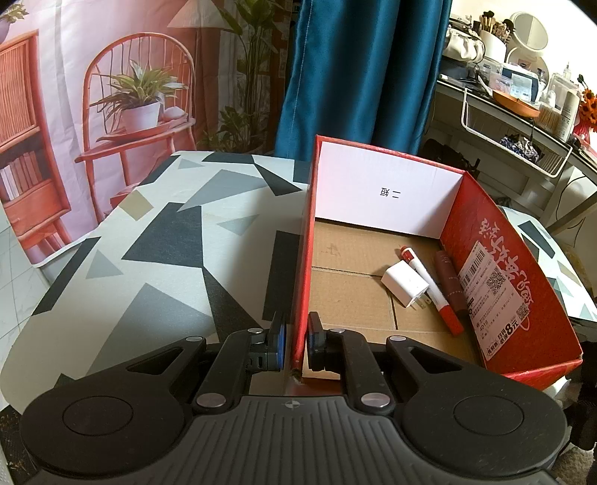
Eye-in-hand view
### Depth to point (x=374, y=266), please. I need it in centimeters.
34 centimeters.

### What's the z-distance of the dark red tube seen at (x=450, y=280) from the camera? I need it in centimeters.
Depth: 30 centimeters.

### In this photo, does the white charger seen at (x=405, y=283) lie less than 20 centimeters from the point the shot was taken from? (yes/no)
No.

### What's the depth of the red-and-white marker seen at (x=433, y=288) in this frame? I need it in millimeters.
Roughly 299 millimeters.

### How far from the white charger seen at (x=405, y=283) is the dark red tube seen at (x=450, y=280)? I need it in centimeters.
~7 centimeters

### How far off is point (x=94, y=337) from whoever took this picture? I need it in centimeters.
I'd say 21 centimeters.

